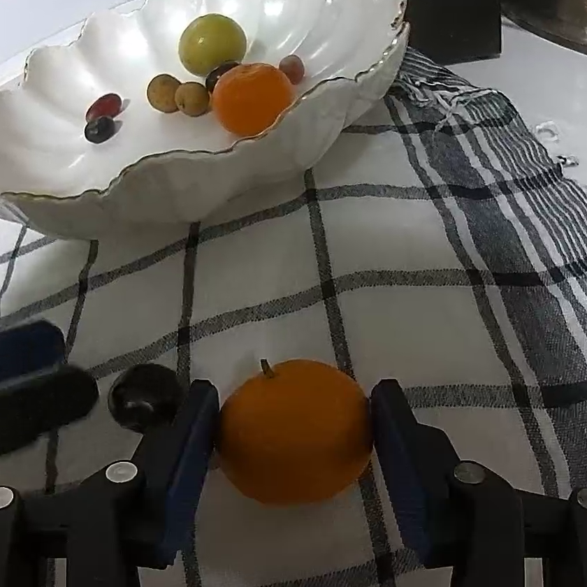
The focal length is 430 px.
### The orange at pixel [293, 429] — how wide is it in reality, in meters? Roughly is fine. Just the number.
0.04

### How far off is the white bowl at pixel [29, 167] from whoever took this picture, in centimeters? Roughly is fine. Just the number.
24

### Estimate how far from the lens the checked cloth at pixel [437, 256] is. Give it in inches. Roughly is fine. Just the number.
7

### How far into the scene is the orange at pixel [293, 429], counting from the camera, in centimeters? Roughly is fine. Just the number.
10

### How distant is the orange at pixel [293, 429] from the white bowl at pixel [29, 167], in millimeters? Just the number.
245

